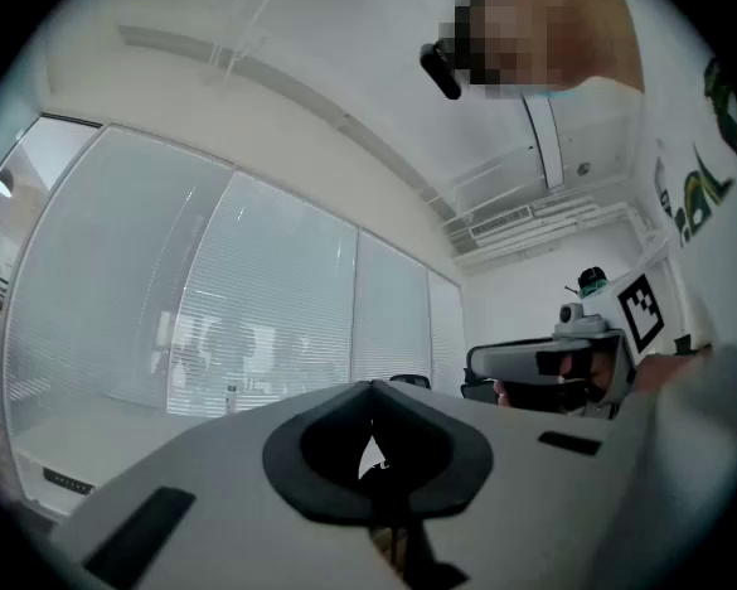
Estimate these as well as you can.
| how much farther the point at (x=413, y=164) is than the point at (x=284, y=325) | 115 centimeters |
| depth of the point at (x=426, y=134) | 181 centimeters |
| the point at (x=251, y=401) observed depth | 86 centimeters |
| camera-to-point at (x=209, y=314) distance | 83 centimeters |
